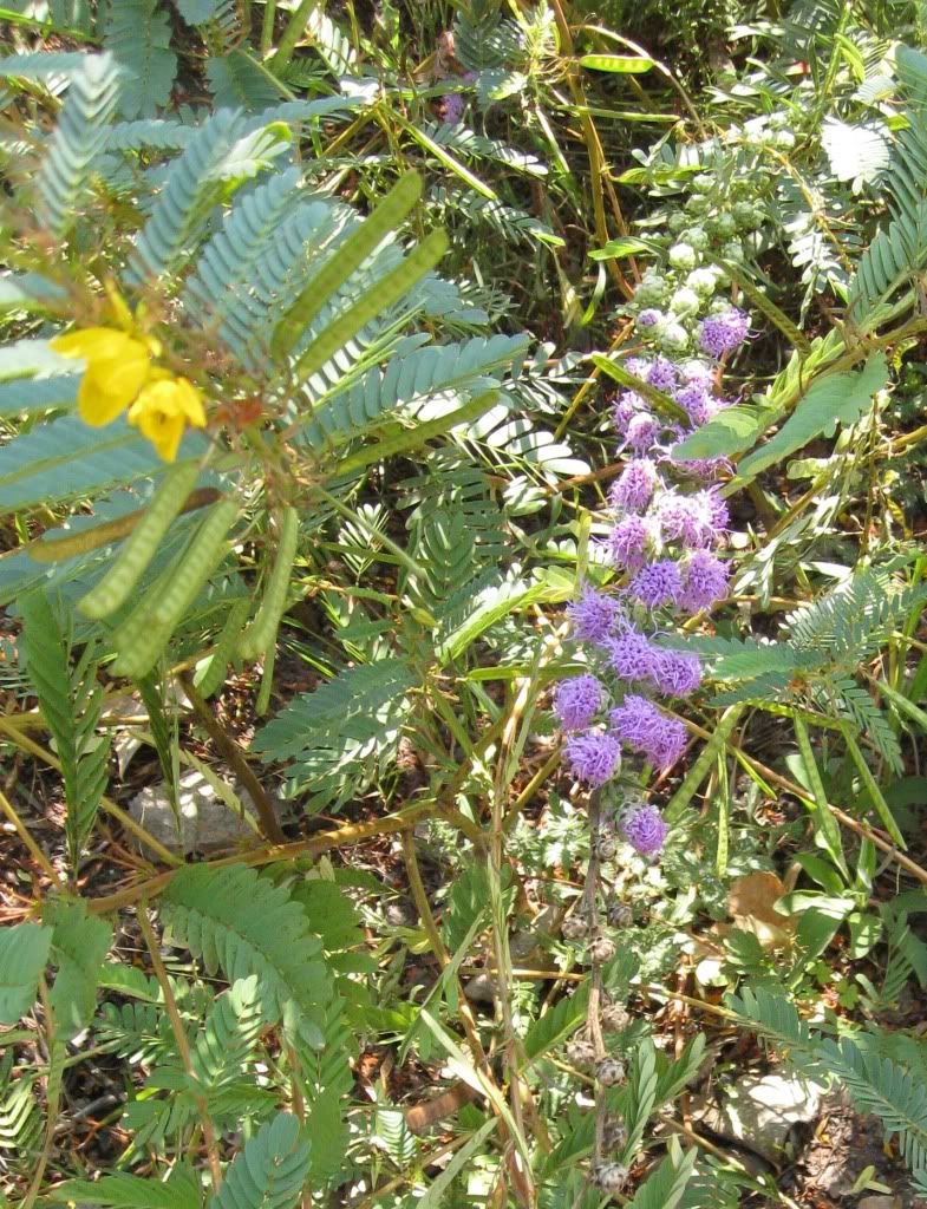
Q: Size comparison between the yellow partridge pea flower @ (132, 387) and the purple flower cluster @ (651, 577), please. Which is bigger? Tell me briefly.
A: The purple flower cluster, I'd say.
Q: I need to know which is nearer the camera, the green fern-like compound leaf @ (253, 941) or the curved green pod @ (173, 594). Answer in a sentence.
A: The curved green pod is in front.
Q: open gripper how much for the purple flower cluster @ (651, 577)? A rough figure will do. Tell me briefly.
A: Probably around 5 cm.
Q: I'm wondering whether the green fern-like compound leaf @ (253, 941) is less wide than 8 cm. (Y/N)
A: Y.
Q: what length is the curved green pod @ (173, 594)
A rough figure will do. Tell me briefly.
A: Around 5 cm, longest side.
